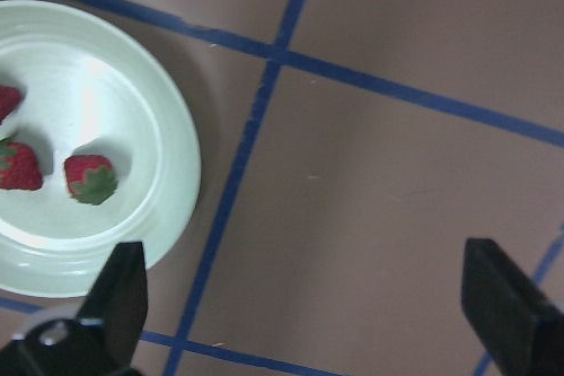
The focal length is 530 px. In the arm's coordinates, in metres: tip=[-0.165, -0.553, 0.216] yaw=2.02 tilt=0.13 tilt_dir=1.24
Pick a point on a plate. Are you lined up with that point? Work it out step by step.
Plate: pixel (99, 96)
Where the gripper would land: (260, 96)
Error right in the picture ~ -0.102 m
Error up in the picture ~ 0.003 m
Picture right, in the arm's axes = (cos(yaw), sin(yaw)) = (cos(2.02), sin(2.02)) = (-0.434, 0.901)
Picture up, in the arm's axes = (-sin(yaw), cos(yaw)) = (-0.901, -0.434)
Move = error right * picture right + error up * picture up = -0.102 * (-0.434, 0.901) + 0.003 * (-0.901, -0.434) = (0.042, -0.093) m
Target = tip + move = (-0.165, -0.553) + (0.042, -0.093) = (-0.123, -0.646) m
Distance to move = sqrt(0.042**2 + (-0.093)**2) = 0.102 m
Lined up (within 0.02 m)? 0.102 >= 0.02, so no
